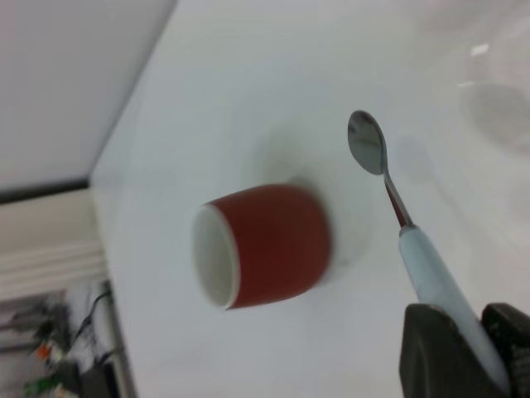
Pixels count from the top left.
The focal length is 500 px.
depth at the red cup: 0.36 m
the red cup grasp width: 0.11 m
